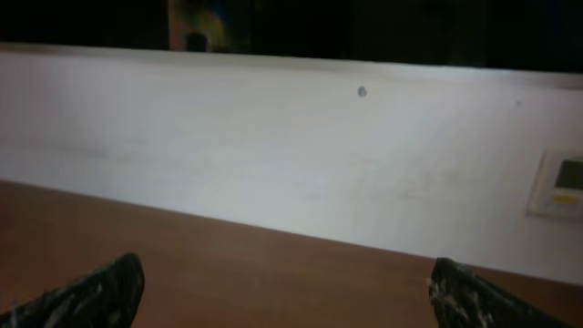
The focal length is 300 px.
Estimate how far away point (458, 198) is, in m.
0.60
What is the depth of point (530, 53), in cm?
55.8
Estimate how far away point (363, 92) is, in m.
0.59
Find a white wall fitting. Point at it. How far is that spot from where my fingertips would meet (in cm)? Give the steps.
Where the fingertips would meet: pixel (288, 271), depth ≈ 9.5 cm
White wall fitting: pixel (560, 183), depth ≈ 53.9 cm
Ahead = object depth − fingertip depth = 53.9 − 9.5 = 44.4 cm
Right of the fingertips ≈ 50.1 cm
Down from the fingertips ≈ 0.3 cm
Straight-line distance = √(ahead² + right² + down²) = √(44.4² + 50.1² + 0.3²) = 66.9 cm
